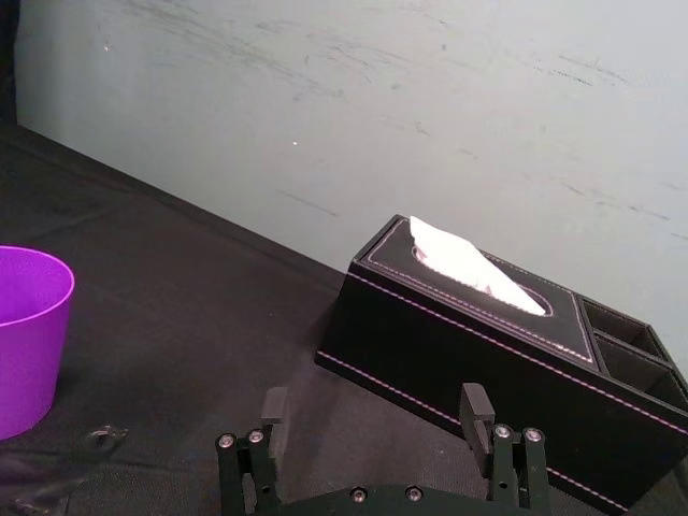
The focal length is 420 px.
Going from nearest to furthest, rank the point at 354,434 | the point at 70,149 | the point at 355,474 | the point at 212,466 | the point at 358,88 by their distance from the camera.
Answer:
the point at 212,466, the point at 355,474, the point at 354,434, the point at 70,149, the point at 358,88

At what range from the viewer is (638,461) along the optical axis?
264 millimetres

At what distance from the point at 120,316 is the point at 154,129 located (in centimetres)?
58.6

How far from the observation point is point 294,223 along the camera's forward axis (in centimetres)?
74.8

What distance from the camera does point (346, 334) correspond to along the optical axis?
1.013ft

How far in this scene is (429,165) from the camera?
0.636 metres

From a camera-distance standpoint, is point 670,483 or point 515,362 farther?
point 670,483

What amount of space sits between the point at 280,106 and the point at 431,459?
58.0 centimetres

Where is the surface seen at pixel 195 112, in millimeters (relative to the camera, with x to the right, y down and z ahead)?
(-268, -267, 737)

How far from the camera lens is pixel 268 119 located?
696 millimetres

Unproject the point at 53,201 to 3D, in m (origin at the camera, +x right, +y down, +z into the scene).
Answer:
(-0.286, -0.061, 0.407)

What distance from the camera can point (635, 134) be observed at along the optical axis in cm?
53.9

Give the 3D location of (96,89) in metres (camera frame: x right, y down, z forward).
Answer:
(-0.475, -0.330, 0.791)

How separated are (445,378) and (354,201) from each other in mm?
446

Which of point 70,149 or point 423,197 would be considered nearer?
point 70,149

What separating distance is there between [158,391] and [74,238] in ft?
0.627

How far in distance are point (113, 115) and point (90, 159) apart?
0.358m

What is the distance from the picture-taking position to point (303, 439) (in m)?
0.266

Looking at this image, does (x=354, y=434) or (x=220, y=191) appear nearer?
(x=354, y=434)

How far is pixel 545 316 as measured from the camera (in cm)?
30.3

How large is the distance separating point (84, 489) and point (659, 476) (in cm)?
32.8

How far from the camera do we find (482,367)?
0.279 m

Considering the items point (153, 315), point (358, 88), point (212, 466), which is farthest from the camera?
point (358, 88)
